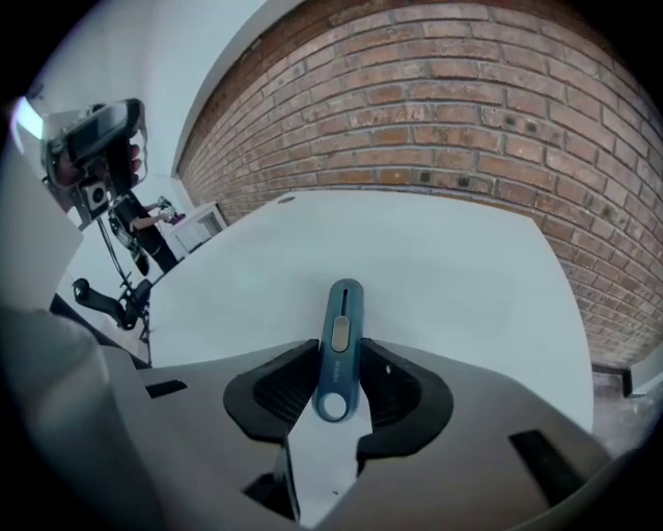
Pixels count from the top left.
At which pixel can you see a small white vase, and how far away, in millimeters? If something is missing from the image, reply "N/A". N/A
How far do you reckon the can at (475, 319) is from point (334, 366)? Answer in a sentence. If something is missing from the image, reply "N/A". N/A
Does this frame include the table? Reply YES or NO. YES
